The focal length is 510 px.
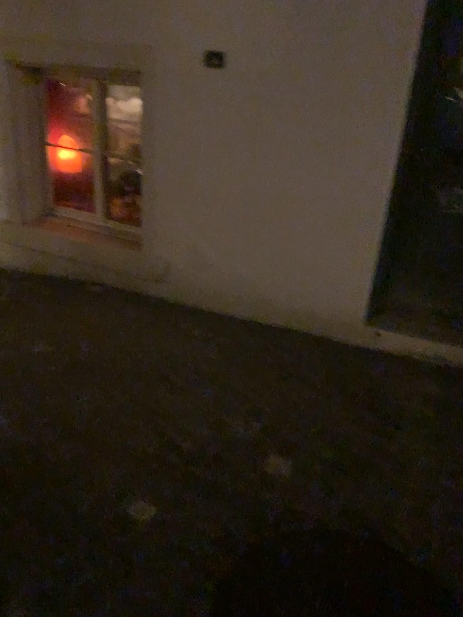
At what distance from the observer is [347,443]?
6.66 feet

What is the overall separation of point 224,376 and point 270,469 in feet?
2.08

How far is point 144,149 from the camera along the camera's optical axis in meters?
2.95

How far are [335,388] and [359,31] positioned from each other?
161cm

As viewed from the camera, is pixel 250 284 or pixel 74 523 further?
pixel 250 284

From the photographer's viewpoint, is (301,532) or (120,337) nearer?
(301,532)

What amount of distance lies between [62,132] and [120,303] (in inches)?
63.5

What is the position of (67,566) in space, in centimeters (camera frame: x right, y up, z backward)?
(-46, -75, -145)

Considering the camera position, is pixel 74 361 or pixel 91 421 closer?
pixel 91 421

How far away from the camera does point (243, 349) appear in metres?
2.67

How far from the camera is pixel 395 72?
7.46ft

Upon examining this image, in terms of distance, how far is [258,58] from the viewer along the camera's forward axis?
2.50 metres

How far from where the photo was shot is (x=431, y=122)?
247 centimetres

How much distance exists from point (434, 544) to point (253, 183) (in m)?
1.87

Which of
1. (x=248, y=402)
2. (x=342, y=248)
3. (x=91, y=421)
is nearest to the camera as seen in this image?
(x=91, y=421)

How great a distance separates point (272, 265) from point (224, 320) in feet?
1.42

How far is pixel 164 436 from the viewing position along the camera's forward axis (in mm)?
2043

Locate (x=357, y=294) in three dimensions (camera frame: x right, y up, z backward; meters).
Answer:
(0.67, 0.04, -2.70)

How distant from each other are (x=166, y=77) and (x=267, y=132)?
2.14ft

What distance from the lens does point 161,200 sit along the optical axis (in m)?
3.03

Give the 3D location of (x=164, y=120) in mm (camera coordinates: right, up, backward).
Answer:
(-372, 1014, -2848)

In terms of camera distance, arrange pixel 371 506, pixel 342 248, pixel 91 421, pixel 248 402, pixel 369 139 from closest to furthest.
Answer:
pixel 371 506 < pixel 91 421 < pixel 248 402 < pixel 369 139 < pixel 342 248

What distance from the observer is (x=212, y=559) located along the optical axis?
152 cm
